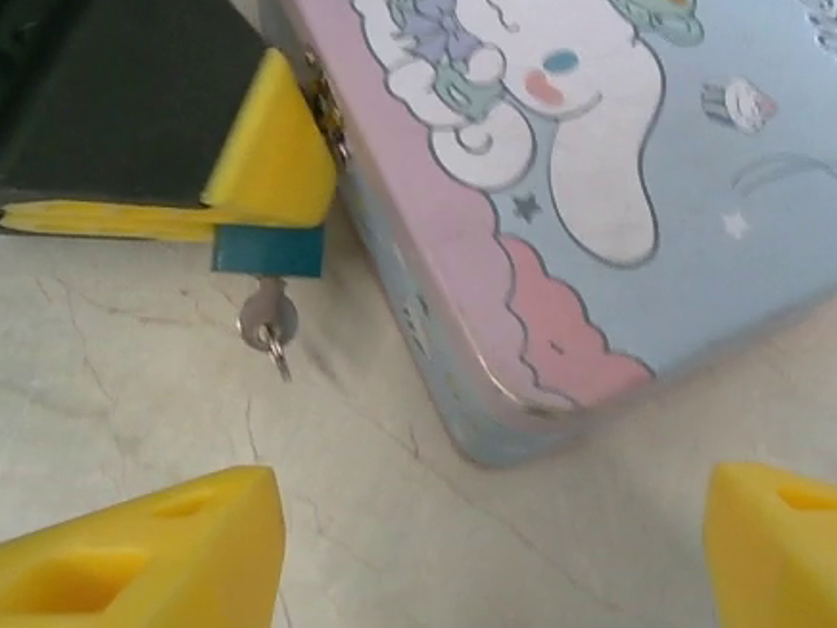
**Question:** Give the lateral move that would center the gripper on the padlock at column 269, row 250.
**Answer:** 4.9 cm left

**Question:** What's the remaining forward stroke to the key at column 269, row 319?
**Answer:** 8.0 cm

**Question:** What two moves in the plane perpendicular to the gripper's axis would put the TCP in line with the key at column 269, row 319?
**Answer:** 5.1 cm left, then 2.7 cm down

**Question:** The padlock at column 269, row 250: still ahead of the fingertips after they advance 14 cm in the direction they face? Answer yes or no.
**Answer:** no

